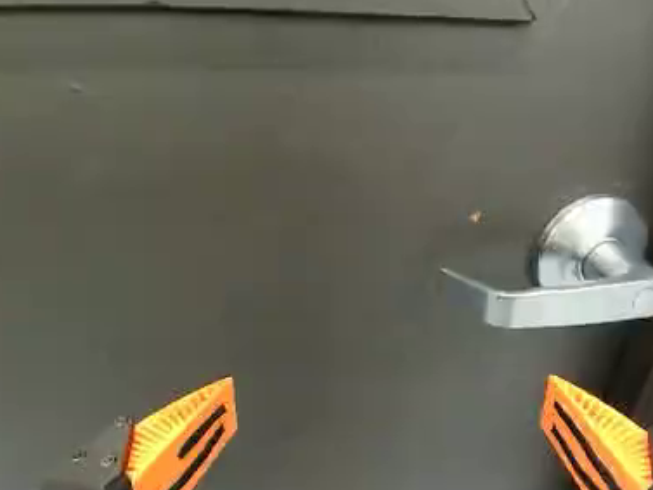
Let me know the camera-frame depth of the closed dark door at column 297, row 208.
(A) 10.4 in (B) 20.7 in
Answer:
(A) 10.4 in
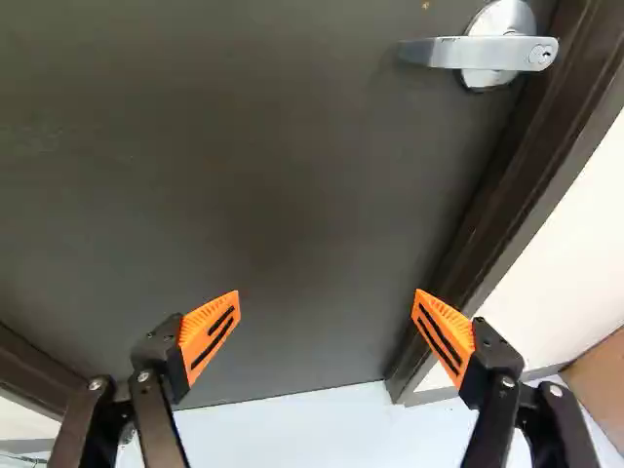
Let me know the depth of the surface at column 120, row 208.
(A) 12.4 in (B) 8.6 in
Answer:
(A) 12.4 in
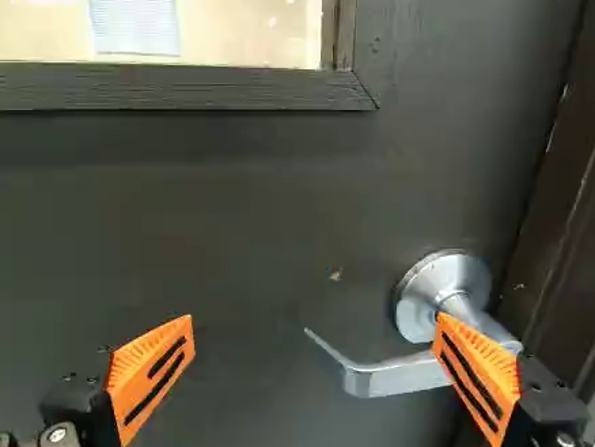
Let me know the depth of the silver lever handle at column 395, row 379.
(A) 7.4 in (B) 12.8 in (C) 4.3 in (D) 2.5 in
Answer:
(A) 7.4 in
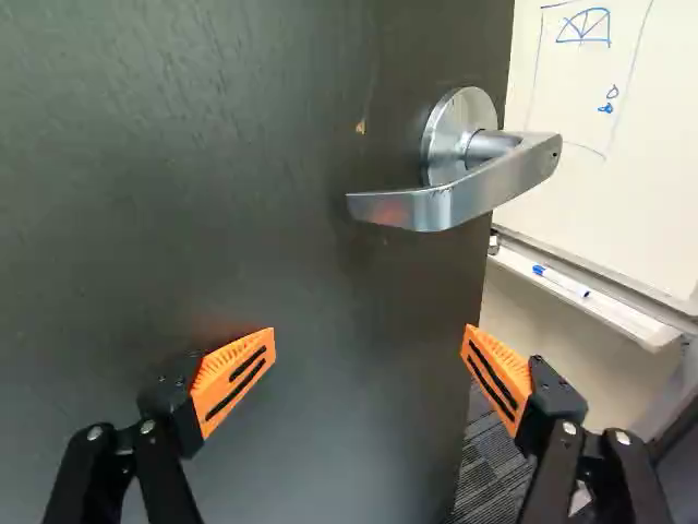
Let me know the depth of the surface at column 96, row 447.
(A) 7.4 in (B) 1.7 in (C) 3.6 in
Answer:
(C) 3.6 in
